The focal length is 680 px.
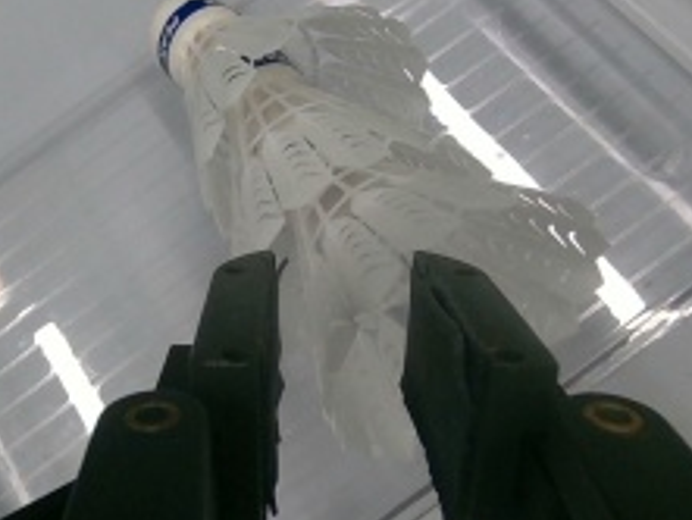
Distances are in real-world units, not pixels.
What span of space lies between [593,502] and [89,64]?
0.695 feet

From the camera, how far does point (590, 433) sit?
7.1 centimetres

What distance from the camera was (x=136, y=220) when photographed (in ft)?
0.659

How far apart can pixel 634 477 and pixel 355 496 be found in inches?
4.52

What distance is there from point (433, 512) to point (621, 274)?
7.7 cm

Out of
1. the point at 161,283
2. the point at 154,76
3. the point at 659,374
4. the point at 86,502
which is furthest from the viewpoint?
the point at 154,76

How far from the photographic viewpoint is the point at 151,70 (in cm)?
21.8

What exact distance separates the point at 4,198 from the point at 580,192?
17.2 centimetres

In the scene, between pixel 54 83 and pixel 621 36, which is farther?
pixel 54 83

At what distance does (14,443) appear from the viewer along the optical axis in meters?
0.183

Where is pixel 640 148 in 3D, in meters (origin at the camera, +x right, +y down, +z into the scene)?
(0.078, -0.029, 0.190)

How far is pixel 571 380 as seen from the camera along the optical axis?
0.173 m

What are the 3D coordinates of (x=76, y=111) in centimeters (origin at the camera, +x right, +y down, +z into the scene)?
(-8.8, -4.8, 21.7)

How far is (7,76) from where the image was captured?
0.741ft

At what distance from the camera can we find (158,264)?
19.5 cm

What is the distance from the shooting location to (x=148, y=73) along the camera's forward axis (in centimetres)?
21.8

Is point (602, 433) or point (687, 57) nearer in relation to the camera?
point (602, 433)

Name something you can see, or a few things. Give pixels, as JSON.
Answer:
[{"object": "white shuttlecock", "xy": [364, 183]}]
